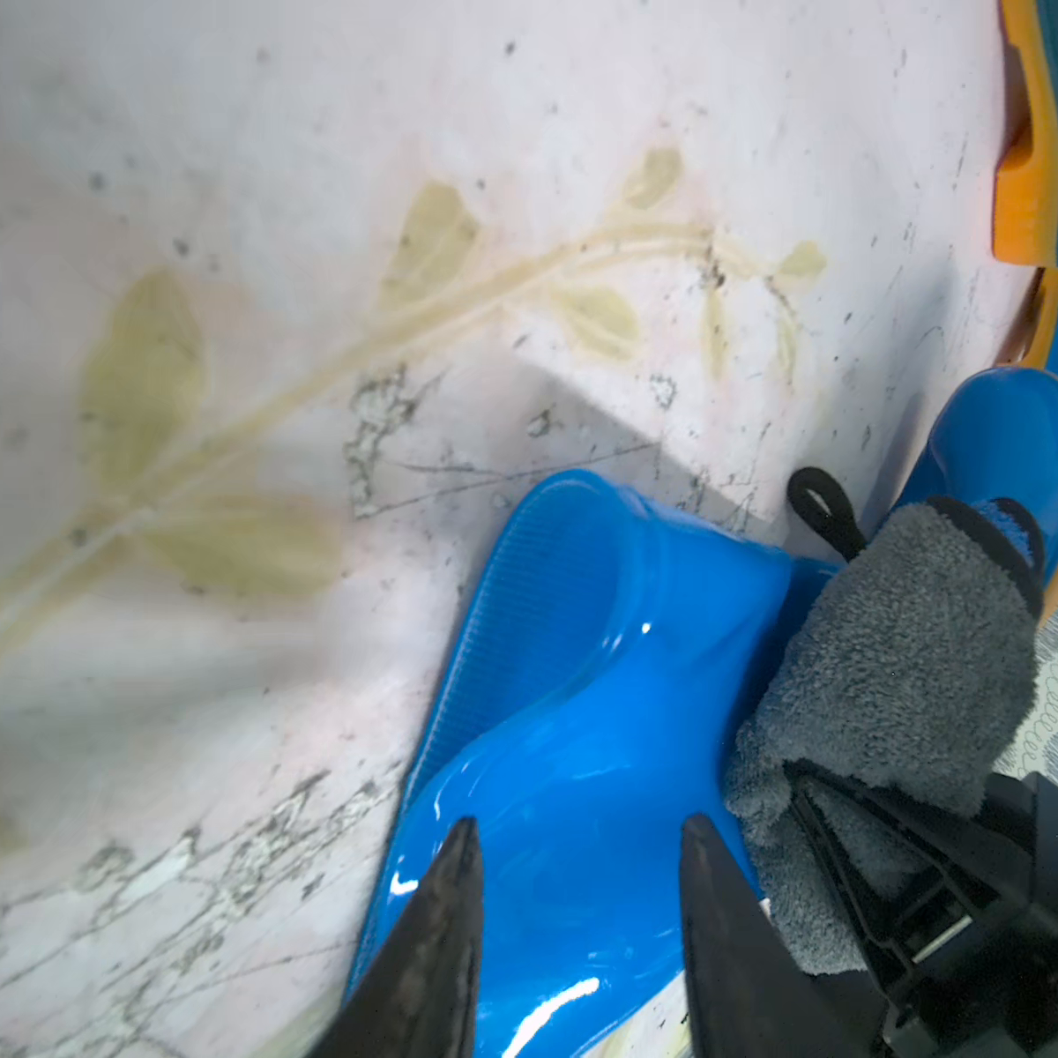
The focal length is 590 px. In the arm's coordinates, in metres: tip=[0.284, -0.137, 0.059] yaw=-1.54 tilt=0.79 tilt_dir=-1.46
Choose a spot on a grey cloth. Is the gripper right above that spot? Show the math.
Grey cloth: at (904, 685)
Going straight down, the gripper lands at: (449, 726)
Gap right in the image ≈ 0.122 m
Gap up in the image ≈ -0.032 m, ignoring height (the point only appears above the landing spot because of the viewpoint)
Image right, in the arm's axes = (cos(yaw), sin(yaw)) = (cos(-1.54), sin(-1.54)) = (0.031, -1.000)
Image up, in the arm's axes = (-sin(yaw), cos(yaw)) = (1.000, 0.031)
Move = gap right × image right + gap up × image up = 0.122 × (0.031, -1.000) + (-0.032) × (1.000, 0.031) = (-0.028, -0.123) m
New position = tip + move = (0.284, -0.137) + (-0.028, -0.123) = (0.256, -0.260) m
Length of the move = √((-0.028)² + (-0.123)²) = 0.126 m
Lined up (within 0.02 m)? 0.126 ≥ 0.02, so no
